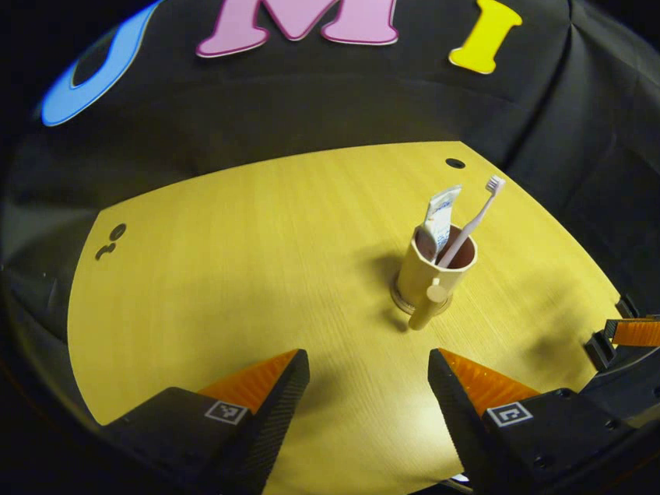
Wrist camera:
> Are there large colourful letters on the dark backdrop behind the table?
Yes, there are.
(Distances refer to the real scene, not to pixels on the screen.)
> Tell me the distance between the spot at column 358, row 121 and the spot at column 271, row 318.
492 millimetres
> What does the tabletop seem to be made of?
It seems to be made of wood or a wood-effect laminate.
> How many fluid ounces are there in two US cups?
16 fluid ounces
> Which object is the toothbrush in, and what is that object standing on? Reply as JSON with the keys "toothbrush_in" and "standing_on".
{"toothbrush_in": "cup", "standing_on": "table"}
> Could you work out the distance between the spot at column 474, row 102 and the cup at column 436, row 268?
587 millimetres
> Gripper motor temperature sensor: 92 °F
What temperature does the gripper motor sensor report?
92 °F
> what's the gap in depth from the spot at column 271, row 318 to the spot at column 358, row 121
198 millimetres
